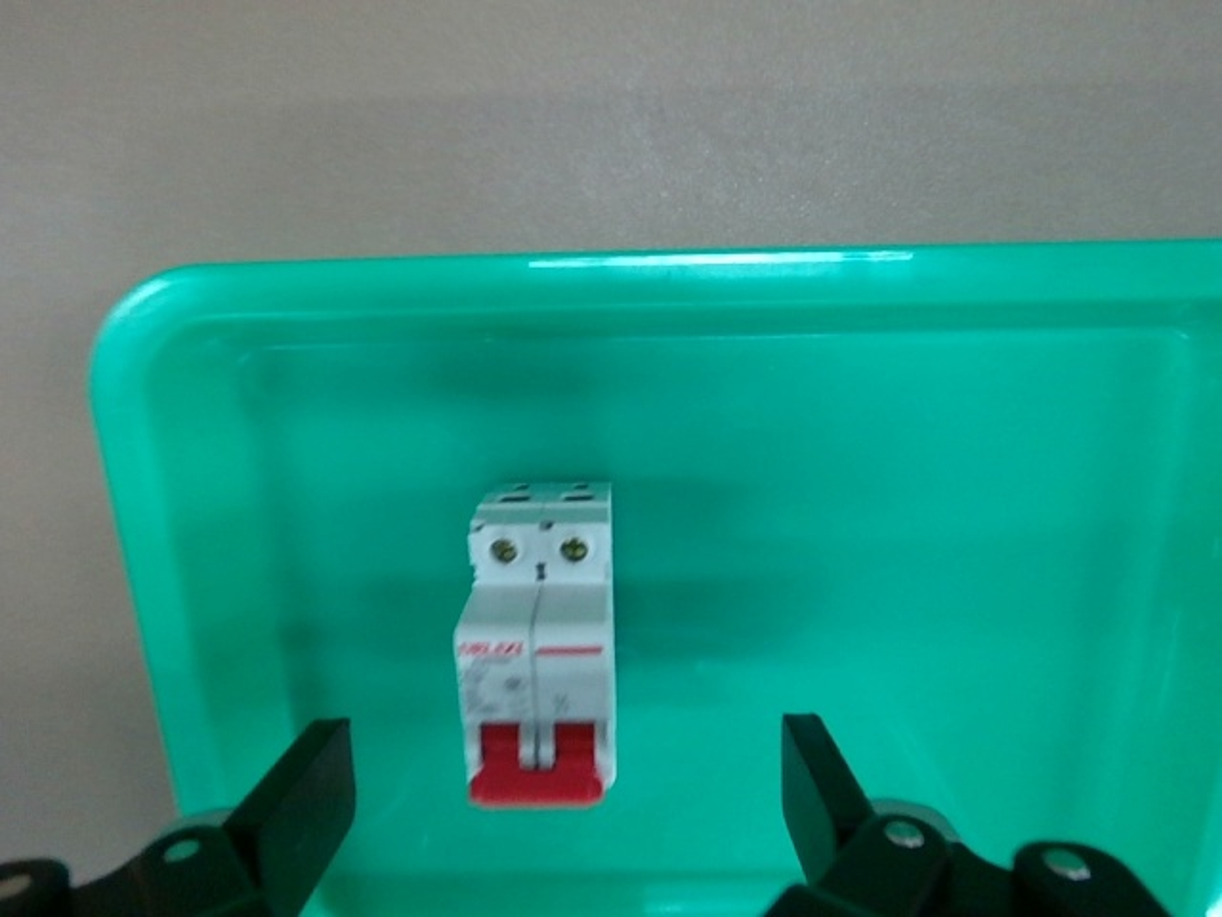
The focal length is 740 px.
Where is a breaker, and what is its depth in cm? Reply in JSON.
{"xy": [537, 625], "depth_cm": 17.7}
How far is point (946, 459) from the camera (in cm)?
22.0
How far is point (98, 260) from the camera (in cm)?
20.6
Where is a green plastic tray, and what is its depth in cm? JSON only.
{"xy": [913, 476], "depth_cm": 22.1}
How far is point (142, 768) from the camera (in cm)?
25.4
